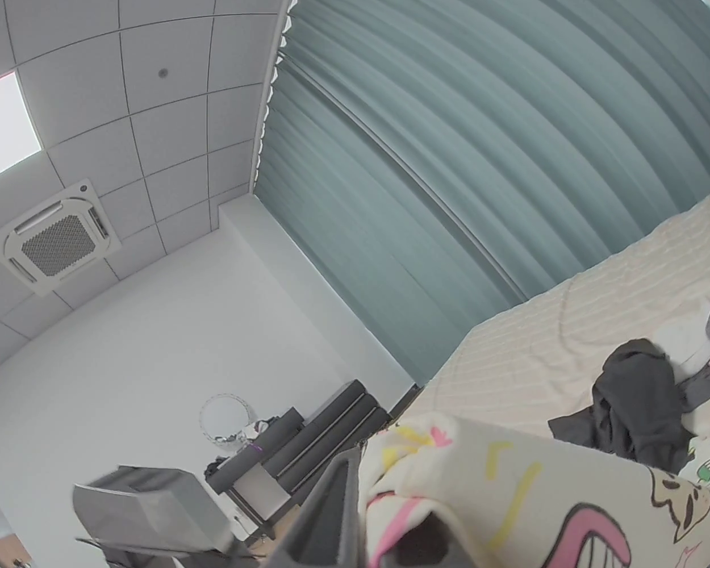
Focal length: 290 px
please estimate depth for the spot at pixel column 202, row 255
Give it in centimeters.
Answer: The z-distance from the camera to the spot at pixel column 202, row 255 is 325.2 centimeters.
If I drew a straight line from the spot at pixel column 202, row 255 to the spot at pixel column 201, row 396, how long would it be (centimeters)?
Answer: The distance from the spot at pixel column 202, row 255 to the spot at pixel column 201, row 396 is 162.1 centimeters.
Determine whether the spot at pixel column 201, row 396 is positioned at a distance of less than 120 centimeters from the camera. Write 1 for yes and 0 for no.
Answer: 0
